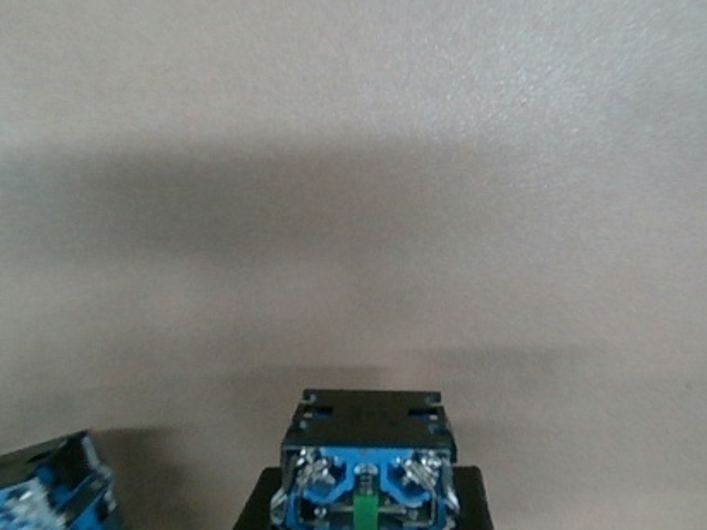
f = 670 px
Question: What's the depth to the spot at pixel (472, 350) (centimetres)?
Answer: 18 cm.

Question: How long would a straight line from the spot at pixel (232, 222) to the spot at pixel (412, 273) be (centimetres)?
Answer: 5 cm.

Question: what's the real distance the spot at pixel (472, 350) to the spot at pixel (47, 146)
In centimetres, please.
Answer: 12 cm.

